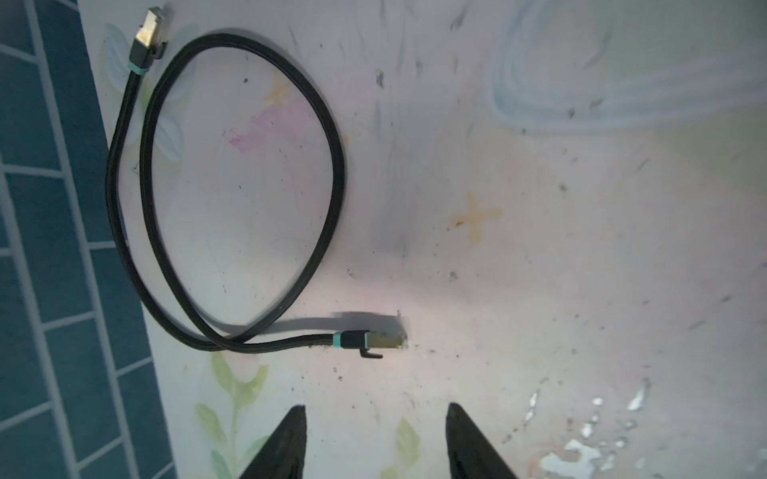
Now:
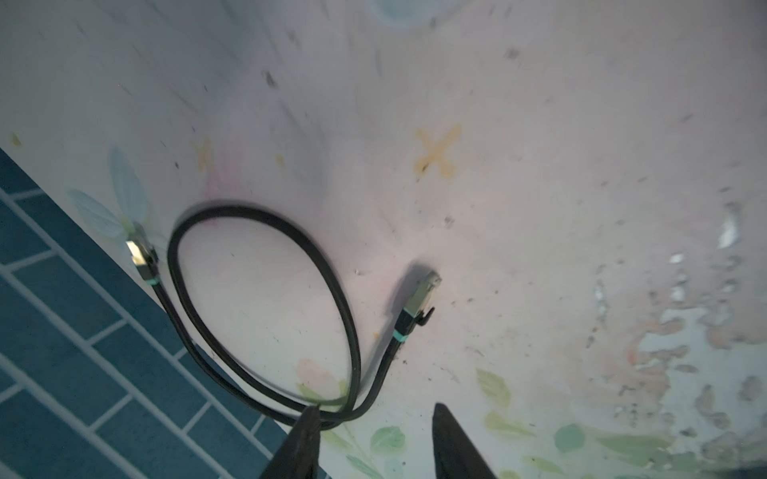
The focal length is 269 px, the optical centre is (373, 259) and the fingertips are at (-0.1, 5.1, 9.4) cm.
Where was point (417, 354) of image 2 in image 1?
[356, 376]
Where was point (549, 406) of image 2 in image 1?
out of view
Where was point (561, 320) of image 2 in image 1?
[494, 408]
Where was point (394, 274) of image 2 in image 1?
[380, 292]
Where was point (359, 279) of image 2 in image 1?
[346, 278]
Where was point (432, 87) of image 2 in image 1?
[498, 171]
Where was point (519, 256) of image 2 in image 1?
[491, 335]
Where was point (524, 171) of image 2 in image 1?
[528, 272]
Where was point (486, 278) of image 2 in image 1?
[455, 339]
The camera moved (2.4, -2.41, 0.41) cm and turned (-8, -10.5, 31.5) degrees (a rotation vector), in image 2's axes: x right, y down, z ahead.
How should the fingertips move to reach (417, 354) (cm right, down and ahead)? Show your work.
Match in image 1: (356, 376)
Lens distortion: small, but non-square pixels can throw off triangulation
Depth by eye ~ 17.8 cm
Right of the camera ~ 2.9 cm
Down from the camera ~ 5.9 cm
From the fingertips = (right, down, depth) - fingertips = (2.9, 5.9, 17.8) - (-0.1, 5.1, 9.4) = (3.0, 0.8, 8.4) cm
Between the fingers? no
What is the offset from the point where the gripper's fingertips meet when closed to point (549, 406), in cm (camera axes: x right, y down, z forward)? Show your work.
Match in image 1: out of view, so can't triangulate
Depth by eye ~ 16.0 cm
Right of the camera ~ 10.5 cm
Down from the camera ~ 8.1 cm
From the fingertips = (right, down, depth) - fingertips = (10.5, 8.1, 16.0) - (-0.1, 5.1, 9.4) = (10.6, 3.0, 6.6) cm
Between the fingers? no
